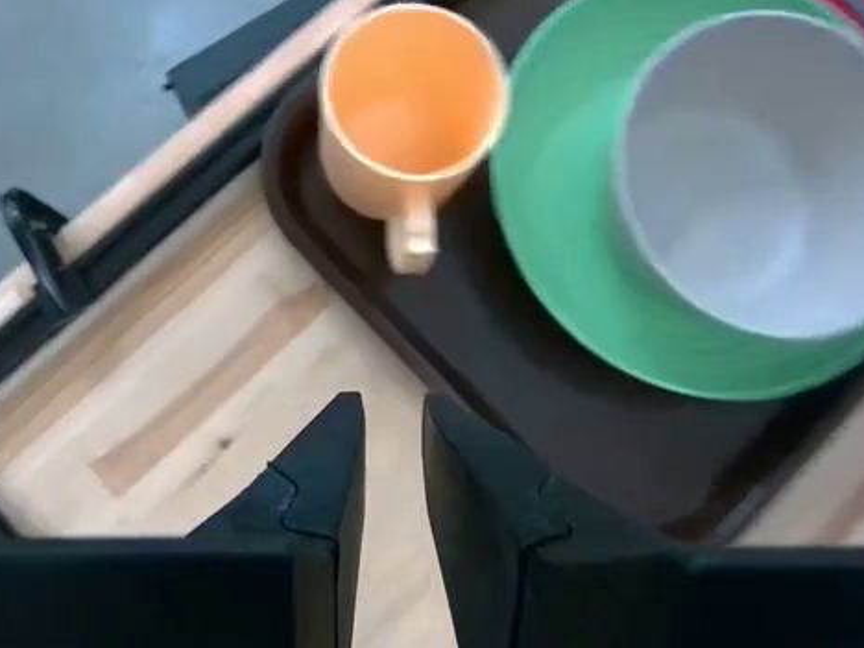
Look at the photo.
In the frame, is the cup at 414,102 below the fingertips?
no
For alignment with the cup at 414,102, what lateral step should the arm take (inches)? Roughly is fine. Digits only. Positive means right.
1
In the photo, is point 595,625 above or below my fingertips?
below
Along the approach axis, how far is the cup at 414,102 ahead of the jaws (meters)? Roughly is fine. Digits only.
0.25
